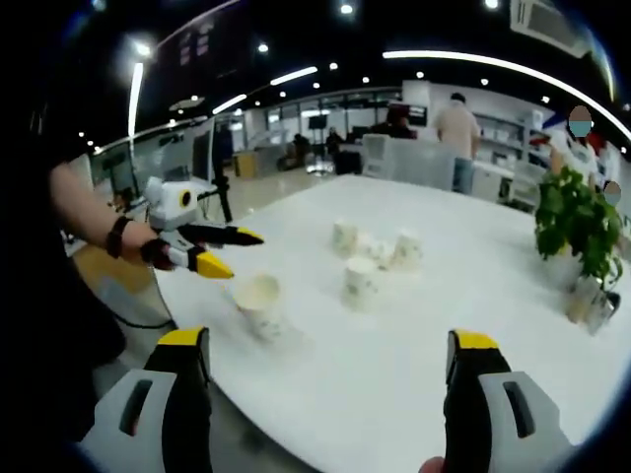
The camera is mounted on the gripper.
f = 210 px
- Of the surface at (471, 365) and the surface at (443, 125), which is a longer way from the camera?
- the surface at (443, 125)
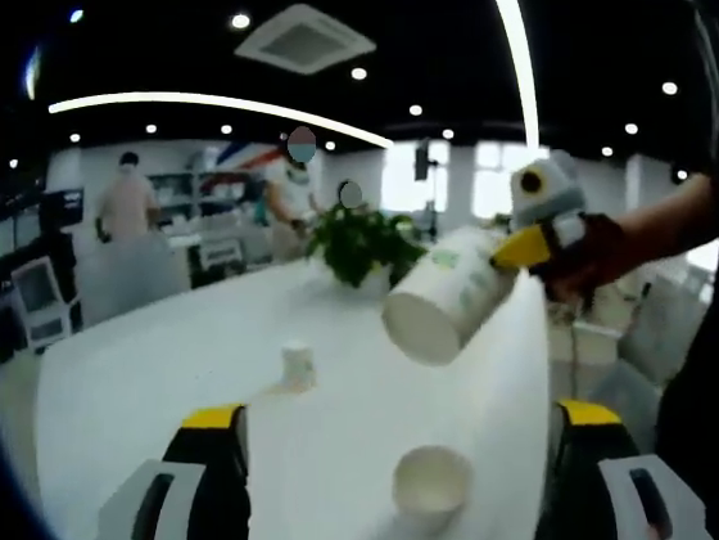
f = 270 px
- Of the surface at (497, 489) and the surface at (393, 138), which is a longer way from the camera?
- the surface at (393, 138)
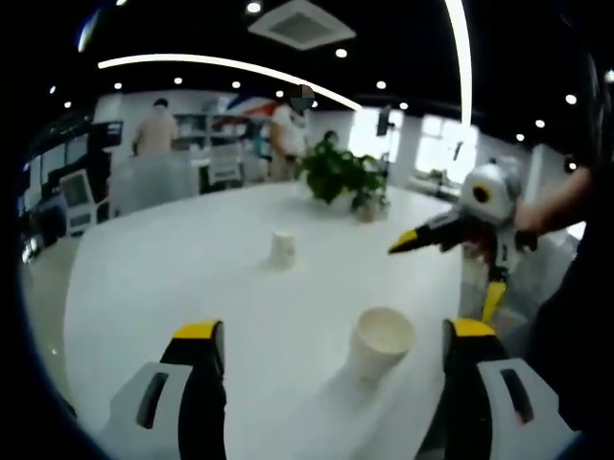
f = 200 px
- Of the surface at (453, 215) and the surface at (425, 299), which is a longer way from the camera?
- the surface at (425, 299)
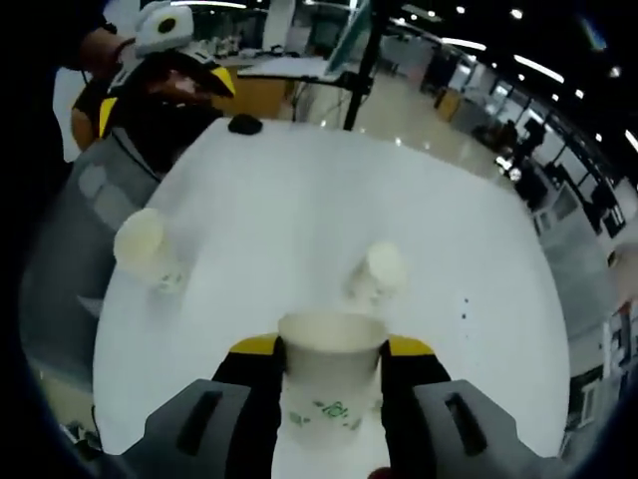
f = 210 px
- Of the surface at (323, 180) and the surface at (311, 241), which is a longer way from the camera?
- the surface at (323, 180)
